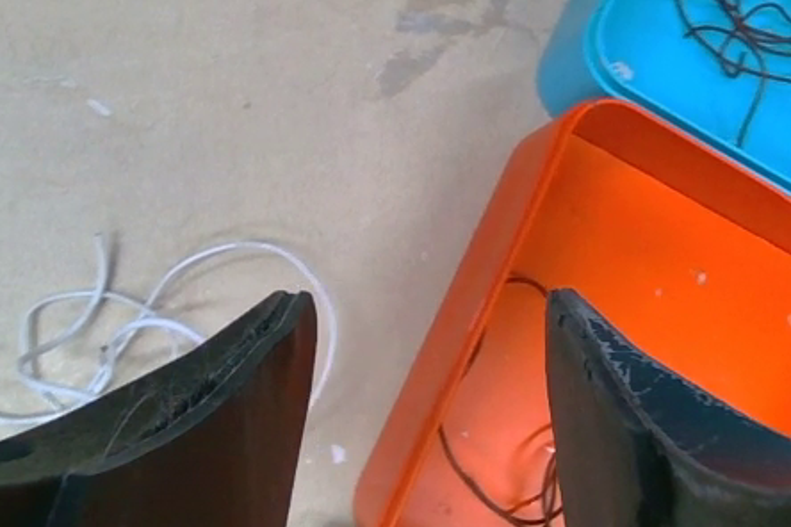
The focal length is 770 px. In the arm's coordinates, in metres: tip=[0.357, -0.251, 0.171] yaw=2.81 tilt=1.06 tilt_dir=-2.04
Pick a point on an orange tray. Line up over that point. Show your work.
Orange tray: at (784, 312)
Going straight down, the gripper lands at: (345, 325)
Error right in the picture ≈ 0.195 m
Error up in the picture ≈ 0.008 m
Picture right, in the arm's axes = (cos(yaw), sin(yaw)) = (cos(2.81), sin(2.81)) = (-0.946, 0.326)
Picture up, in the arm's axes = (-sin(yaw), cos(yaw)) = (-0.326, -0.946)
Move = error right × picture right + error up × picture up = 0.195 × (-0.946, 0.326) + 0.008 × (-0.326, -0.946) = (-0.187, 0.056) m
Target = tip + move = (0.357, -0.251) + (-0.187, 0.056) = (0.170, -0.195) m
Distance to move = √((-0.187)² + 0.056²) = 0.195 m
Lined up to begin with (within 0.02 m)? 0.195 ≥ 0.02, so no
